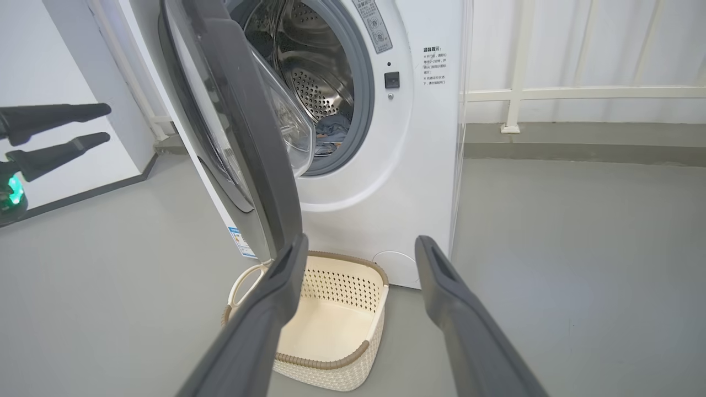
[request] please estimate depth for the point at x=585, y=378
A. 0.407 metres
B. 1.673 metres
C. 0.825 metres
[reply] A
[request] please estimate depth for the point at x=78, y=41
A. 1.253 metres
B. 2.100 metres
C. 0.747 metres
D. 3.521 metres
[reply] A
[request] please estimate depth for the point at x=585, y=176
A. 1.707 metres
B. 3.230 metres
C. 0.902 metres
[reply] C
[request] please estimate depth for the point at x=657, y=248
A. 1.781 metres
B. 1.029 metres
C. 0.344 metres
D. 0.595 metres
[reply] D
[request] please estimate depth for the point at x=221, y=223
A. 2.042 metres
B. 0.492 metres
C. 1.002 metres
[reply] C
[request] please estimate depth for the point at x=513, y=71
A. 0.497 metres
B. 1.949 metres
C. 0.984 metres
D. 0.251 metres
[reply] C
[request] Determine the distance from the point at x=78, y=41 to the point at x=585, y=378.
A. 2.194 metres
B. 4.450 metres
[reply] A
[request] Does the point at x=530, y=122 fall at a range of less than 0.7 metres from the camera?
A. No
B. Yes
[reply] A
